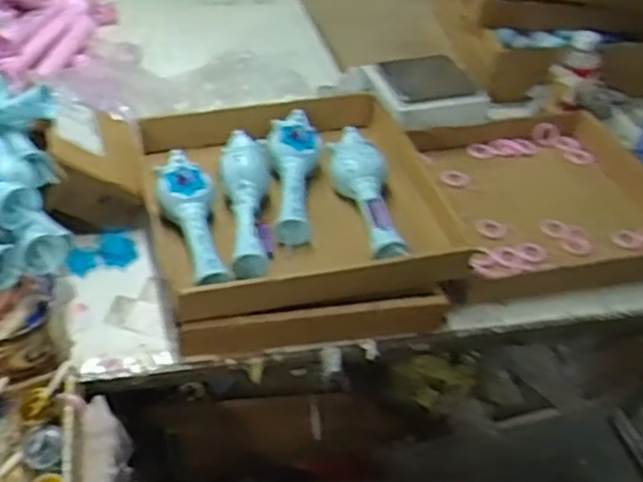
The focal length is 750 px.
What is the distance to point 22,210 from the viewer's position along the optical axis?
2.565 ft

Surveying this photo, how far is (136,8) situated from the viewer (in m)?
1.50

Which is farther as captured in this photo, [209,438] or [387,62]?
[387,62]

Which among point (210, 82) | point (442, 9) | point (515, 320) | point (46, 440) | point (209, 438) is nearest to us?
point (46, 440)

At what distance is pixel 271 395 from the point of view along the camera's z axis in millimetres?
1187

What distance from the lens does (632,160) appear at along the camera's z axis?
1288 millimetres

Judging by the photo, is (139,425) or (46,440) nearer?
(46,440)

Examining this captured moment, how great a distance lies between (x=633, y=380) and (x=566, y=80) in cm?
65.4

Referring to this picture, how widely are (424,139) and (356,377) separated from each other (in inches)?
16.97

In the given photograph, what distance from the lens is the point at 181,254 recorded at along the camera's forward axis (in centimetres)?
97.8

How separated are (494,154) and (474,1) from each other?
0.967 feet

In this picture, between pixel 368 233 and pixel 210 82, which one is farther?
pixel 210 82

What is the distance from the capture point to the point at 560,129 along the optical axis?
1418 mm

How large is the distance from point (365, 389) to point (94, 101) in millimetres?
684

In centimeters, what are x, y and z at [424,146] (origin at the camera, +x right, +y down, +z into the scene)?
(17.1, -16.2, 130.9)

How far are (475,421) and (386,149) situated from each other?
55.5 cm

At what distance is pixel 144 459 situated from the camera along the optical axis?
1.14m

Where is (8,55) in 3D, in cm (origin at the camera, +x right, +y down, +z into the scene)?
(-55.1, -32.9, 125.1)

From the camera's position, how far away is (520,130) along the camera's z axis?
4.385ft

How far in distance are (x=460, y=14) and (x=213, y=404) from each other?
0.87 meters

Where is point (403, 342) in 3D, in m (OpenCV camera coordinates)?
(0.104, 0.133, 1.009)

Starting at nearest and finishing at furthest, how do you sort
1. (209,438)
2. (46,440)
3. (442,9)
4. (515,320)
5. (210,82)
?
1. (46,440)
2. (515,320)
3. (209,438)
4. (210,82)
5. (442,9)

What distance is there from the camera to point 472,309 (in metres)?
1.04
